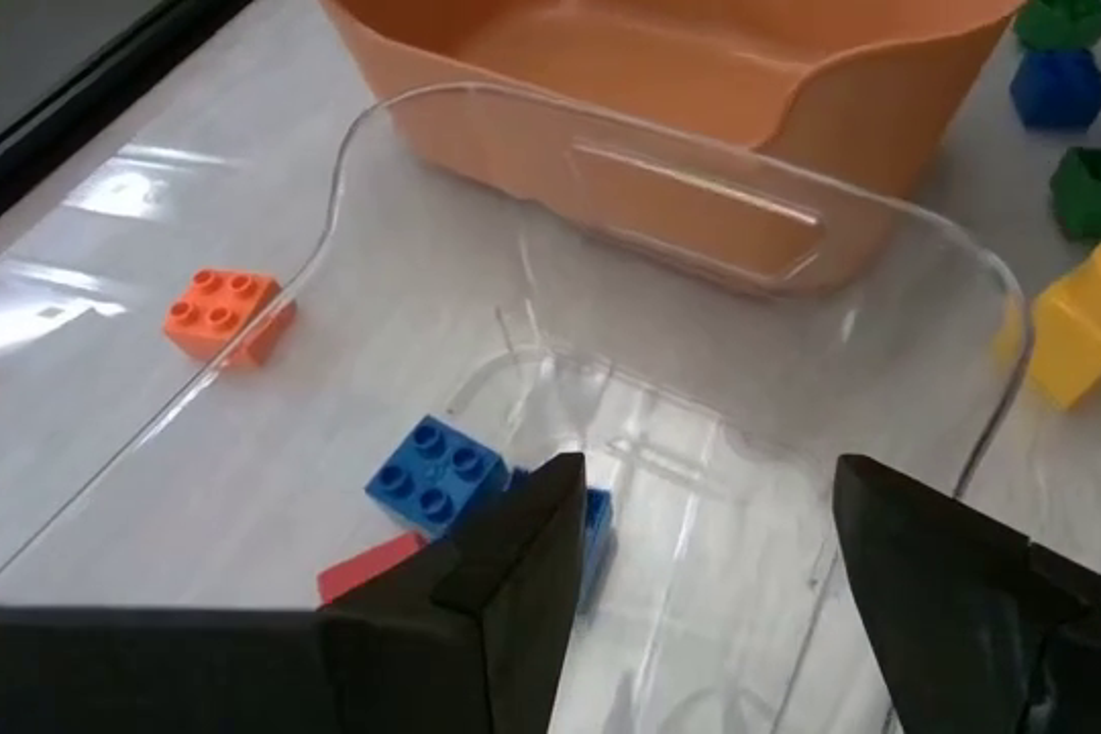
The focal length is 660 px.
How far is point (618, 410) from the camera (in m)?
0.245
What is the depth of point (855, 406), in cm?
24.3
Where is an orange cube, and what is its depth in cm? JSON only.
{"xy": [206, 317], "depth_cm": 24.8}
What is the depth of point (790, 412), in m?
0.242
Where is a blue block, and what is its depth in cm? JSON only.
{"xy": [443, 472], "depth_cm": 20.8}
